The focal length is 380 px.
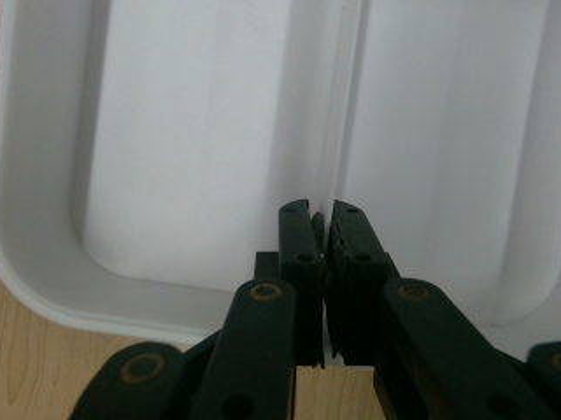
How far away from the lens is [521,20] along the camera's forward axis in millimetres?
183

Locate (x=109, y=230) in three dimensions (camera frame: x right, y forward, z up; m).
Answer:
(-0.085, 0.189, -0.010)

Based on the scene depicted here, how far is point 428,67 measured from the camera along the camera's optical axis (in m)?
0.18

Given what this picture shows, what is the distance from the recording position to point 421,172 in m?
0.19

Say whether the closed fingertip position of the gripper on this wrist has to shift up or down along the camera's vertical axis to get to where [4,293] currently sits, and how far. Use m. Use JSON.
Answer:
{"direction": "down", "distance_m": 0.042}

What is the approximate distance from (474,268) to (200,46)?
174mm

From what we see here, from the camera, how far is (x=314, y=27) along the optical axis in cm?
18.4

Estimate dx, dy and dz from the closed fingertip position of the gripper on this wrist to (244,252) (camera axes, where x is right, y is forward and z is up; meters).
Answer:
(-0.027, 0.076, -0.014)

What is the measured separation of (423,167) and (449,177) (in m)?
0.01

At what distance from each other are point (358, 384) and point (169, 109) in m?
0.19

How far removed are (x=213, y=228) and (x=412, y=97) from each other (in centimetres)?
11.7

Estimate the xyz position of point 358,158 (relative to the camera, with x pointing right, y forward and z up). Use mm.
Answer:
(38, 186, 25)

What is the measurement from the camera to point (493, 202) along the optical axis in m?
0.19

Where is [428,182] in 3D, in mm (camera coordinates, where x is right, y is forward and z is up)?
(72, 186, 13)

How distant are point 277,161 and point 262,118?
0.02 meters

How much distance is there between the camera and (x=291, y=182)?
7.37 inches

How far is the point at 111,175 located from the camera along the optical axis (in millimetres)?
188

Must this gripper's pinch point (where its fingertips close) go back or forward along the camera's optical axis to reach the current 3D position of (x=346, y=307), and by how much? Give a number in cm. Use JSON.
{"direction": "back", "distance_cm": 3.3}

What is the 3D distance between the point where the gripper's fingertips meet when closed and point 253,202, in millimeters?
79

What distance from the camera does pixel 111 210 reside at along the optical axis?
0.620 ft

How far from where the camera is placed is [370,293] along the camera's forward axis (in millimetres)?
79

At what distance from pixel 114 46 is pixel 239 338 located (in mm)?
178
